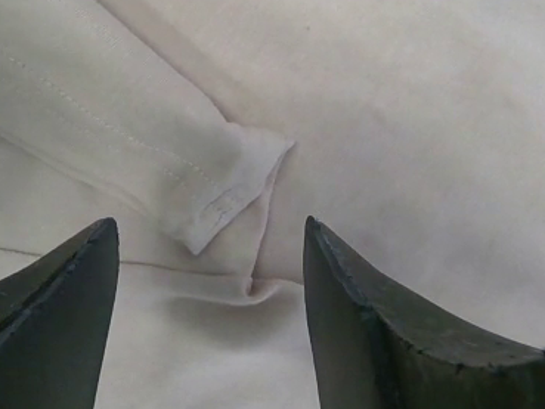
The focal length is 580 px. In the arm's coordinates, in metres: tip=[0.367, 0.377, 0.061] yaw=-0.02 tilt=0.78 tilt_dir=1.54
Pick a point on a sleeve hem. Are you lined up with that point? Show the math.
Sleeve hem: pixel (229, 191)
Going straight down, the gripper lands at: (213, 208)
Error right in the image ≈ 0.005 m
Error up in the image ≈ 0.006 m
Image right, in the arm's axes = (cos(yaw), sin(yaw)) = (cos(-0.02), sin(-0.02)) = (1.000, -0.020)
Image up, in the arm's axes = (-sin(yaw), cos(yaw)) = (0.020, 1.000)
Move = error right × image right + error up × image up = 0.005 × (1.000, -0.020) + 0.006 × (0.020, 1.000) = (0.005, 0.006) m
Target = tip + move = (0.367, 0.377) + (0.005, 0.006) = (0.372, 0.383) m
Length of the move = √(0.005² + 0.006²) = 0.008 m
Lined up (within 0.02 m)? 0.008 < 0.02, so yes
